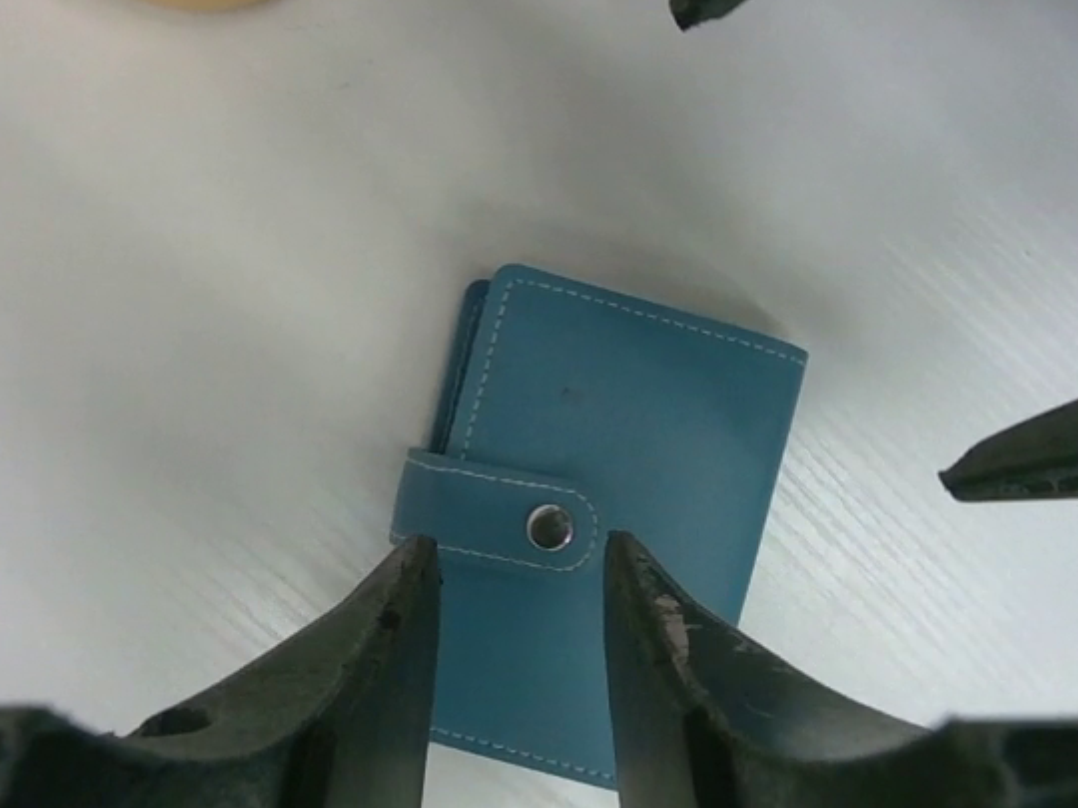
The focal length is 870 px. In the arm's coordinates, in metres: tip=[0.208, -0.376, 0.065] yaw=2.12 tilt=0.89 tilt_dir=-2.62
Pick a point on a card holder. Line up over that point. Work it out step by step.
Card holder: at (609, 441)
Going straight down, the gripper lands at: (515, 532)
Error right in the picture: about 0.020 m
Error up in the picture: about 0.019 m
Picture right, in the arm's axes = (cos(yaw), sin(yaw)) = (cos(2.12), sin(2.12)) = (-0.522, 0.853)
Picture up, in the arm's axes = (-sin(yaw), cos(yaw)) = (-0.853, -0.522)
Move = error right * picture right + error up * picture up = 0.020 * (-0.522, 0.853) + 0.019 * (-0.853, -0.522) = (-0.027, 0.007) m
New position = tip + move = (0.208, -0.376) + (-0.027, 0.007) = (0.181, -0.369) m
Distance to move = sqrt((-0.027)^2 + 0.007^2) = 0.028 m
Lined up already (within 0.02 m)? 0.028 >= 0.02, so no
